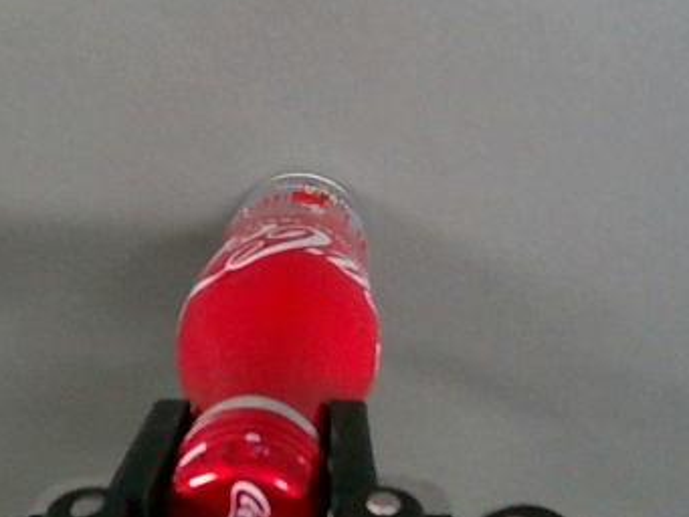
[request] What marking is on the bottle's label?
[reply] White flowing script lettering
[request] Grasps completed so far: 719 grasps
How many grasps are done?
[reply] 719 grasps have been completed so far.
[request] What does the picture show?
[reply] A red Coca-Cola bottle sits between two black gripper jaws against a plain grey surface.
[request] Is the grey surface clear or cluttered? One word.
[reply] Clear
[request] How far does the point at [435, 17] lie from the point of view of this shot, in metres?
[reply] 0.281 m
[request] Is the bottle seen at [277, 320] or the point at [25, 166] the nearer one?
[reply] the bottle seen at [277, 320]
